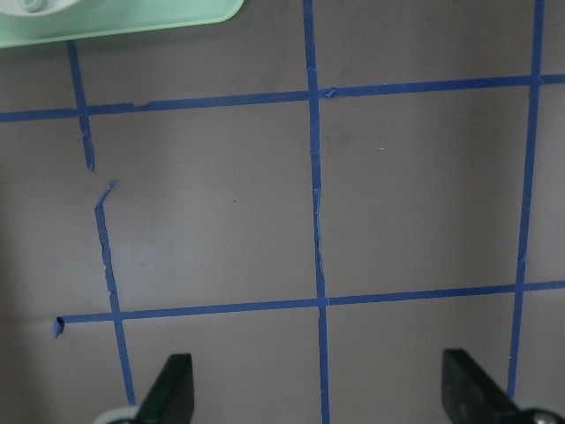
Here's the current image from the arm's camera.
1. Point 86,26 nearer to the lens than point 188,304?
yes
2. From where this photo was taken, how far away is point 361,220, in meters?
0.467
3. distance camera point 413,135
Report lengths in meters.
0.446
